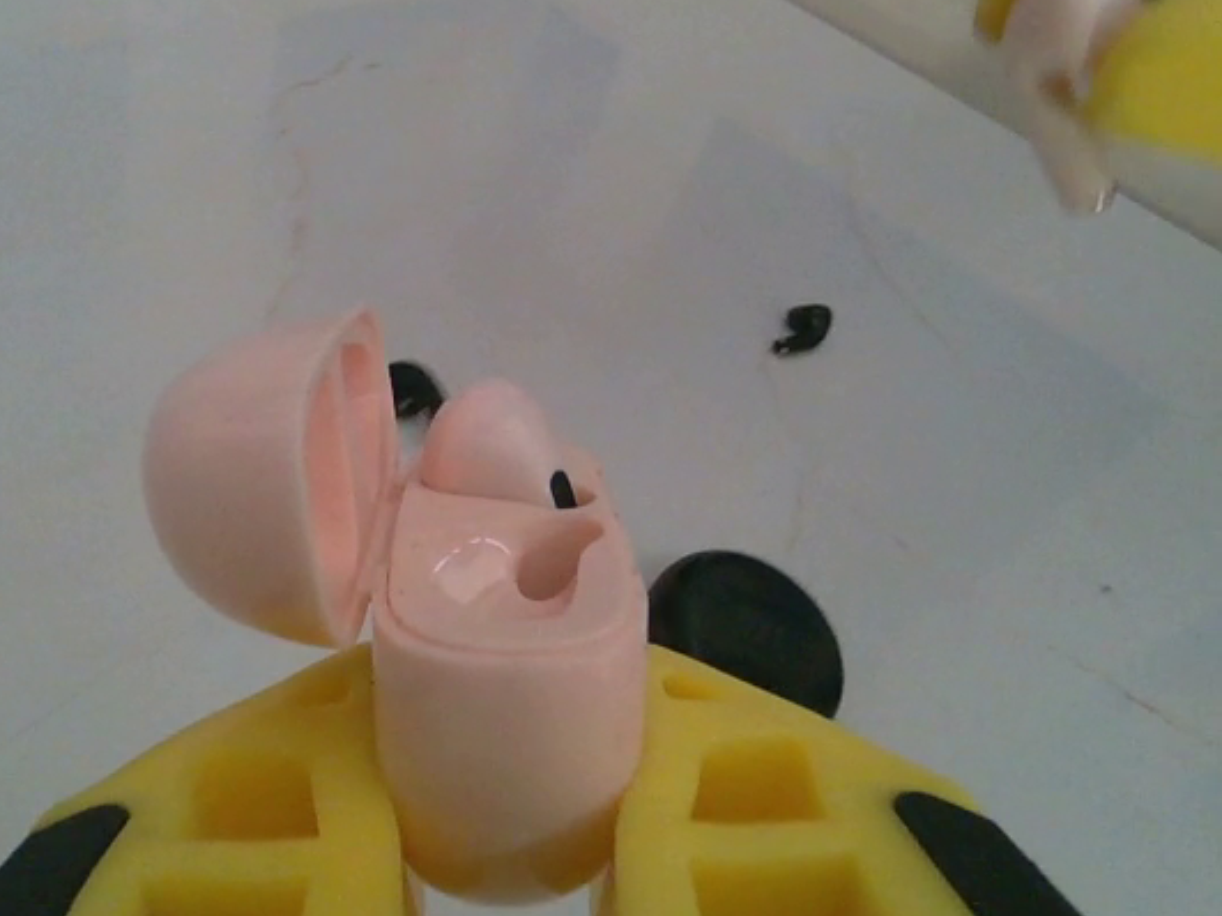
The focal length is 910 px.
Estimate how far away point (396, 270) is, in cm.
29.5
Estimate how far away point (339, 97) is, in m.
0.364
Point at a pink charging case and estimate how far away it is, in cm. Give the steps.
Pixel: (507, 604)
Opposite edges: (246, 339), (616, 807)
Apparent size = sqrt((616 - 246)**2 + (807 - 339)**2) = 597 px
Real size ~ 4.5 cm
Distance = focal length * real size / apparent size = 910 * 4.5 / 597 = 6.9 cm
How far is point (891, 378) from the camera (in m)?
0.337
